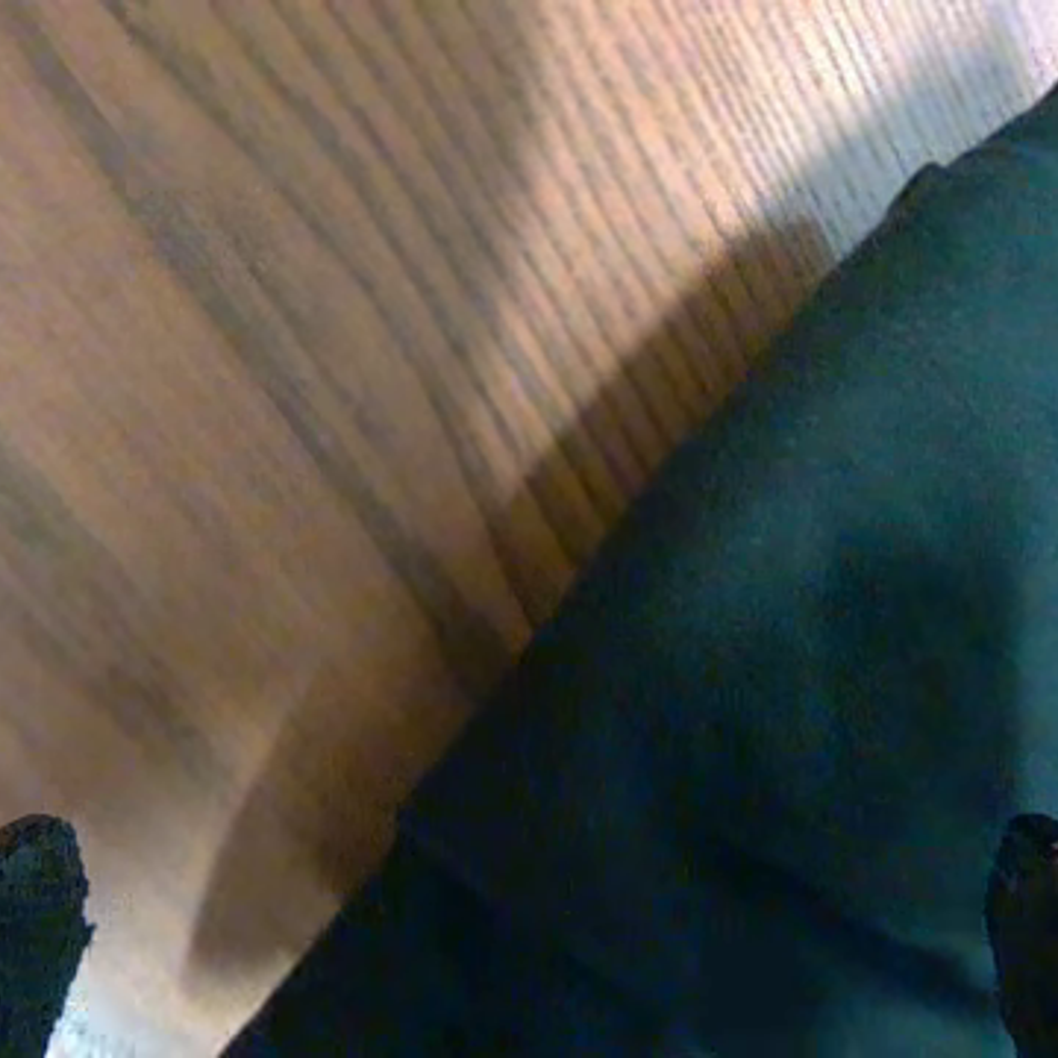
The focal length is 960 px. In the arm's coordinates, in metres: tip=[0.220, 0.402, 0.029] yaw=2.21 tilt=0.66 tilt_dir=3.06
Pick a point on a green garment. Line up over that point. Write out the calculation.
Green garment: pixel (1024, 571)
Going straight down, the gripper lands at: (371, 777)
Gap right in the picture ≈ 0.069 m
Gap up in the picture ≈ 0.029 m
Picture right, in the arm's axes = (cos(yaw), sin(yaw)) = (cos(2.21), sin(2.21)) = (-0.597, 0.803)
Picture up, in the arm's axes = (-sin(yaw), cos(yaw)) = (-0.803, -0.597)
Move = gap right * picture right + gap up * picture up = 0.069 * (-0.597, 0.803) + 0.029 * (-0.803, -0.597) = (-0.064, 0.038) m
Goal = tip + move = (0.220, 0.402) + (-0.064, 0.038) = (0.156, 0.440) m
Length of the move = sqrt((-0.064)^2 + 0.038^2) = 0.074 m
Lined up already (within 0.02 m)? 0.074 >= 0.02, so no
